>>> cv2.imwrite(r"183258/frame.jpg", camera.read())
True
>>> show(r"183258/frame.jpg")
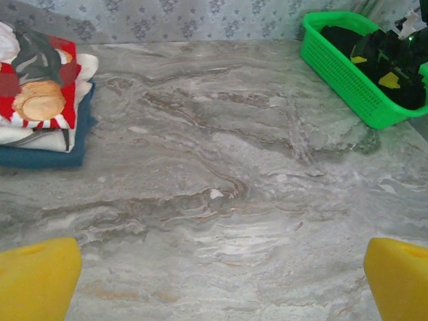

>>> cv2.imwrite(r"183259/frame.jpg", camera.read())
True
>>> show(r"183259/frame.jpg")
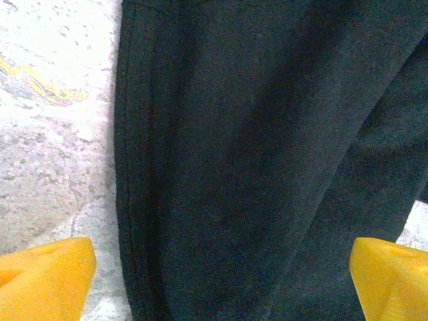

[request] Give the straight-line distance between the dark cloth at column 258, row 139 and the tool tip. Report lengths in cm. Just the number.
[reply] 5.1
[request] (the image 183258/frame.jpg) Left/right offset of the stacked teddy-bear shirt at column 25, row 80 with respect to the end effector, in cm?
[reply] left by 26.4
